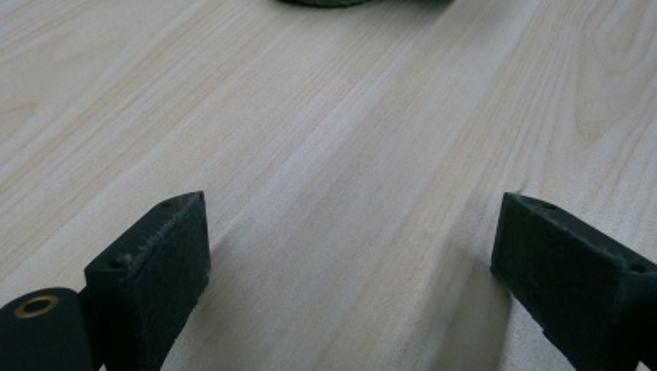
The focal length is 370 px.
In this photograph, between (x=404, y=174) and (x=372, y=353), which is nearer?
(x=372, y=353)

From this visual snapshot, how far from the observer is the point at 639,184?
120 mm

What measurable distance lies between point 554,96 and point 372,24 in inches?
2.98

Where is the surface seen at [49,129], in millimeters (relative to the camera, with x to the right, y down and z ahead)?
(-97, -20, 125)

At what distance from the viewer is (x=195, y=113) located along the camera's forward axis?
129 millimetres

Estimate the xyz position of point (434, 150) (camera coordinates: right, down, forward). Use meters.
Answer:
(0.036, -0.012, 0.124)

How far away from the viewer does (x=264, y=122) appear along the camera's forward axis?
5.05 inches

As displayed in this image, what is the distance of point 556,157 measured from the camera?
0.124 metres

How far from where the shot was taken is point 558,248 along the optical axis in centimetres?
7.0

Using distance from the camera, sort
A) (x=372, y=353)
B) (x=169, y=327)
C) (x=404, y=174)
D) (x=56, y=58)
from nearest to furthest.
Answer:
(x=169, y=327), (x=372, y=353), (x=404, y=174), (x=56, y=58)

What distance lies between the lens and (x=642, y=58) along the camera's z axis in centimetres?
14.8

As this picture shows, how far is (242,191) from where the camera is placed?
115mm

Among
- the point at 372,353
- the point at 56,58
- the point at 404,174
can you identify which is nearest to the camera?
the point at 372,353

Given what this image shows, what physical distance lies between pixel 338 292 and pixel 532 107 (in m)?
0.098

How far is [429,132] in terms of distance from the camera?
128 mm

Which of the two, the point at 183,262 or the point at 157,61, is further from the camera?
the point at 157,61

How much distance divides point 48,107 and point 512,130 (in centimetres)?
16.5

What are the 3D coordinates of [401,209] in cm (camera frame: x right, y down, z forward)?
(2.2, 0.8, 11.3)

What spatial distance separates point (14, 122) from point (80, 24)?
52 mm

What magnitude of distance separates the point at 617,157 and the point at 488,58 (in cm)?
5.7

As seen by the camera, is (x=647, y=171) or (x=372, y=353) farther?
(x=647, y=171)

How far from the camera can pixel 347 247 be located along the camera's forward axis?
0.352ft

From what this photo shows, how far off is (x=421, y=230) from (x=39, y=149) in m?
0.128
